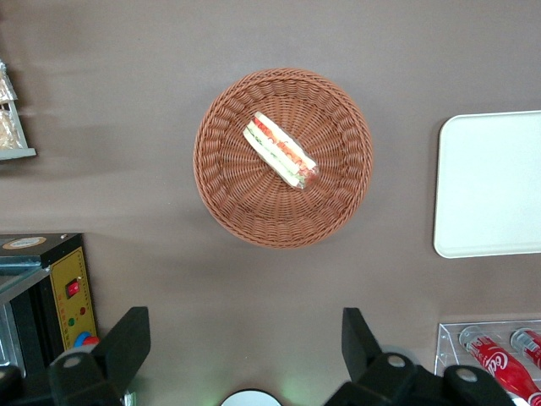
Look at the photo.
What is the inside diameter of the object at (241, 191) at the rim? ~27.5 cm.
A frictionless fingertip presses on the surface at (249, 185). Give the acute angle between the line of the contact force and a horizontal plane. ~89°.
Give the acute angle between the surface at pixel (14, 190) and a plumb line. ~90°.
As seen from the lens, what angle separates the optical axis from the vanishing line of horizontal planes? ~78°.
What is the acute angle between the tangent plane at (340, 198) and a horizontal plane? ~50°.
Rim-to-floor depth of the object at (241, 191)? ~4.7 cm.
